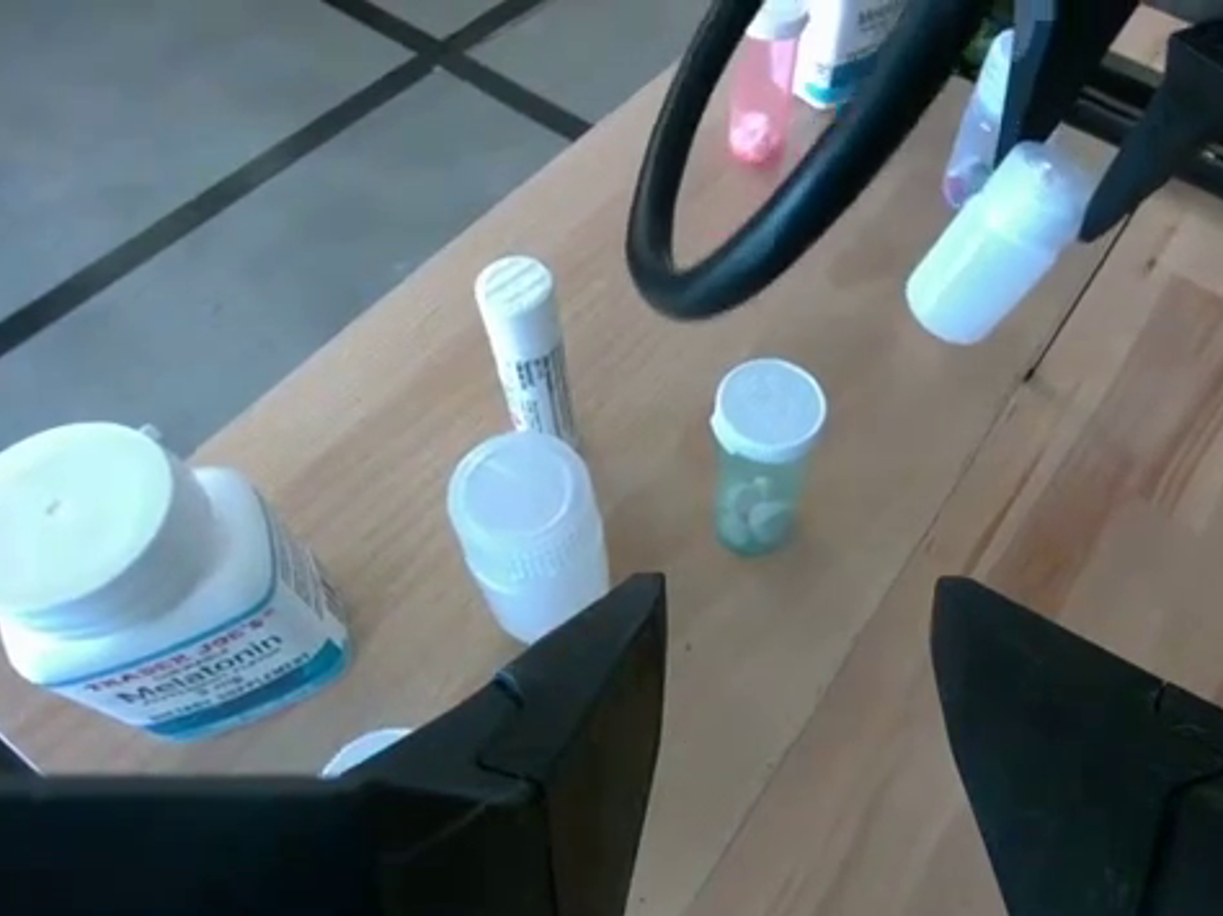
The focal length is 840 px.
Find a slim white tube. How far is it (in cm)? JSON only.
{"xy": [522, 349], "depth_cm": 20.9}
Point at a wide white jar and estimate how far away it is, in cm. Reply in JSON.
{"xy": [127, 594], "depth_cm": 15.4}
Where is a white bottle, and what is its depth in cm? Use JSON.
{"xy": [530, 527], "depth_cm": 17.9}
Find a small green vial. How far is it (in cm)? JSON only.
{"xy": [765, 458], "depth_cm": 19.8}
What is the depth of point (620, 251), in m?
0.31
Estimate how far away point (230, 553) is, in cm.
17.3
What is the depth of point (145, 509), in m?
0.15
